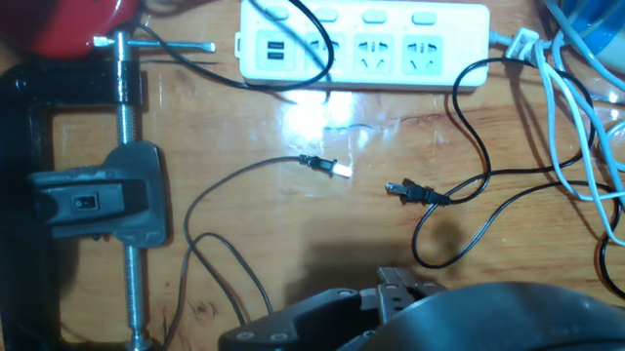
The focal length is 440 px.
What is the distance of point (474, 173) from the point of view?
41.5 cm

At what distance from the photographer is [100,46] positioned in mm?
383

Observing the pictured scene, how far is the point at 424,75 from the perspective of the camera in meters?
0.382

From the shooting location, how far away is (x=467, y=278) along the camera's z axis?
1.370 feet

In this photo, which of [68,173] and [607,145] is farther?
[607,145]

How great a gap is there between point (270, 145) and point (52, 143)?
0.204m

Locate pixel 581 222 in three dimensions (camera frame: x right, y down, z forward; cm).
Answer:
(24.7, 4.3, 41.7)

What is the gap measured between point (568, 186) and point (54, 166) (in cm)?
47.7

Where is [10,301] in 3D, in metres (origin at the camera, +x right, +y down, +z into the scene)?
(-0.255, 0.103, 0.364)

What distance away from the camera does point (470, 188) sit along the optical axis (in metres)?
0.415

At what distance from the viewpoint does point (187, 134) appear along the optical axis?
0.414 meters

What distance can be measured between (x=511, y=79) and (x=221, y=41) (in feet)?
0.892

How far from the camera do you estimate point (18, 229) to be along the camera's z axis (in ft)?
1.153

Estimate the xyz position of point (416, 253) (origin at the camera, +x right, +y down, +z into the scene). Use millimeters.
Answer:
(92, 72, 415)

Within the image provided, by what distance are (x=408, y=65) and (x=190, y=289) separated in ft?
0.938

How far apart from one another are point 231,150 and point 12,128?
0.186 meters

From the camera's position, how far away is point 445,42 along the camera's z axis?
0.380 m

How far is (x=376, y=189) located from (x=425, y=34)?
0.144 metres

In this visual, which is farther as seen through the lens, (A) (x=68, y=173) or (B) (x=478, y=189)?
(B) (x=478, y=189)

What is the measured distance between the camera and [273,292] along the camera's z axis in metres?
0.419
